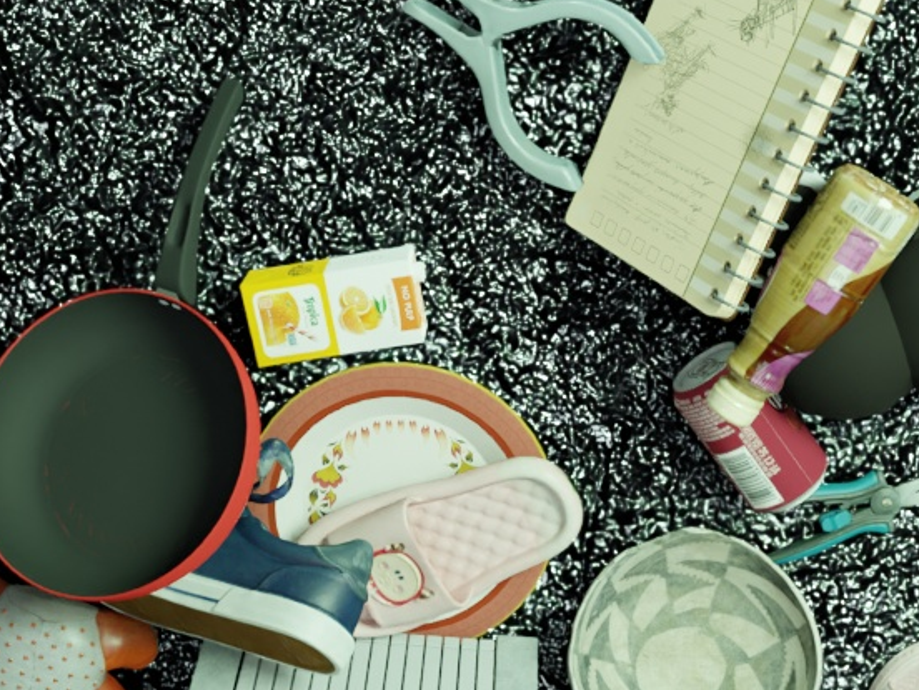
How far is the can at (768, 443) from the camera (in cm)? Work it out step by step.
Edges: (695, 356), (807, 499)
Actual size parallel to the image plane ≈ 12.6 cm
Apparent size = √((807 - 695)² + (499 - 356)²) = 182 px
Focal length ≈ 1530 px
Distance from the camera = focal length · actual size / apparent size = 1530 · 12.6 / 182 = 105.9 cm
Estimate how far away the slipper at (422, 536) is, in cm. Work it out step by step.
Edges: (298, 541), (581, 503)
Actual size parallel to the image plane ≈ 20.3 cm
Apparent size = √((581 - 298)² + (541 - 503)²) = 286 px
Distance from the camera = focal length · actual size / apparent size = 1530 · 20.3 / 286 = 108.6 cm
